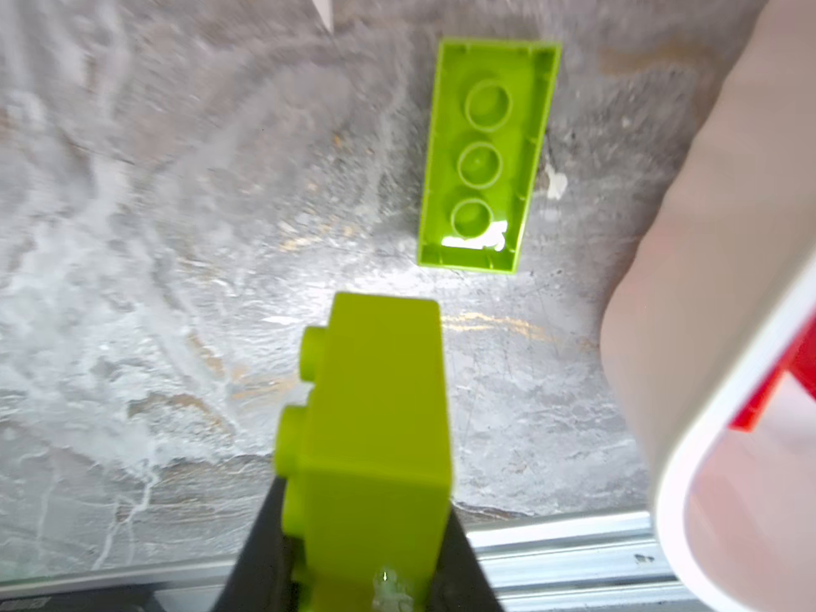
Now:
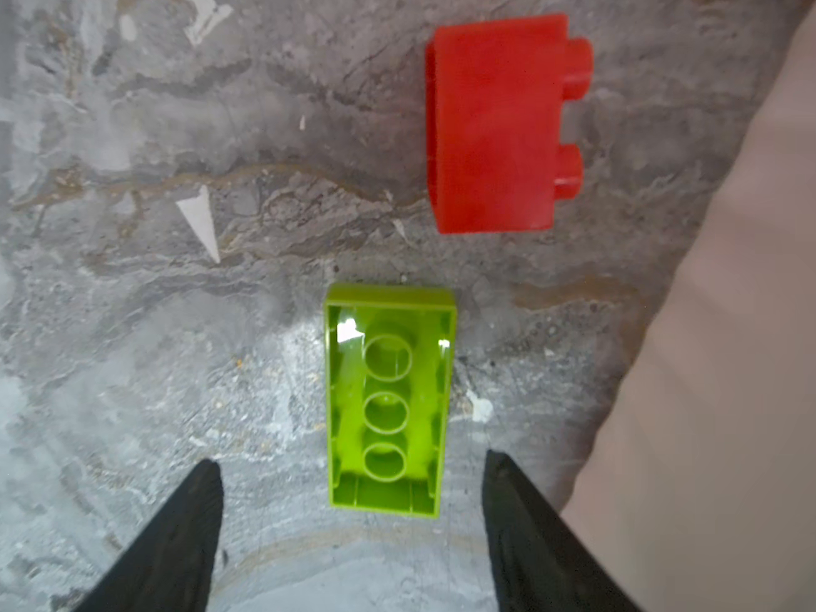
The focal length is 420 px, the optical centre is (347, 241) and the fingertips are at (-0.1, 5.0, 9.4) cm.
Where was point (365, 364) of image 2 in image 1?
[467, 113]
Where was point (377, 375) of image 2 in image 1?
[477, 124]
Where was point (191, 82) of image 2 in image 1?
out of view
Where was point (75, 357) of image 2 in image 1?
[181, 138]
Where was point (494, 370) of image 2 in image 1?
[573, 142]
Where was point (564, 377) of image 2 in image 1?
[636, 148]
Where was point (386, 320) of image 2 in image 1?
[491, 64]
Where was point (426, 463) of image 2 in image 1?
[510, 219]
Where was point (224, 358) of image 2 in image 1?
[323, 136]
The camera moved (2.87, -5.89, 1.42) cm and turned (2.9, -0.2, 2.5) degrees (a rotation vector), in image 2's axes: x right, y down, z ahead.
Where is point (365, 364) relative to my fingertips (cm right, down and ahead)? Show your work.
Same point in image 1: (467, 113)
Lens distortion: small
Corrected for the turn = (467, 113) rotated by (-2.9, 0.2, -2.5) degrees = (462, 131)
Parallax in y = 131 - 364 = -233 px
Pixels from centre = 131 - 241 = -110 px
Depth = (focal length × move down - pixels from centre × move ahead) / parallax = (420 × (-5.89) - (-110) × 1.42) / (-233) = (-2473.8 - (-156.2)) / (-233) = -2317.6 / (-233) = 9.9 cm
Right of the camera ≈ 0.4 cm
Down from the camera ≈ 2.7 cm
Offset = (right, down, depth) - fingertips = (0.4, 2.7, 9.9) - (-0.1, 5.0, 9.4) = (0.5, -2.3, 0.5) cm
Between the fingers? no
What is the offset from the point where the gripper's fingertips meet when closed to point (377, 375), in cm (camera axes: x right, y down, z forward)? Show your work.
Same point in image 1: (477, 124)
Lens distortion: small
Corrected for the turn = (477, 124) rotated by (-2.9, 0.2, -2.5) degrees = (472, 141)
Parallax in y = 141 - 375 = -234 px
Pixels from centre = 141 - 241 = -100 px
Depth = (focal length × move down - pixels from centre × move ahead) / parallax = (420 × (-5.89) - (-100) × 1.42) / (-234) = (-2473.8 - (-142)) / (-234) = -2331.8 / (-234) = 10.0 cm
Right of the camera ≈ 0.7 cm
Down from the camera ≈ 3.0 cm
Offset = (right, down, depth) - fingertips = (0.7, 3.0, 10.0) - (-0.1, 5.0, 9.4) = (0.8, -2.0, 0.6) cm
Between the fingers? maybe
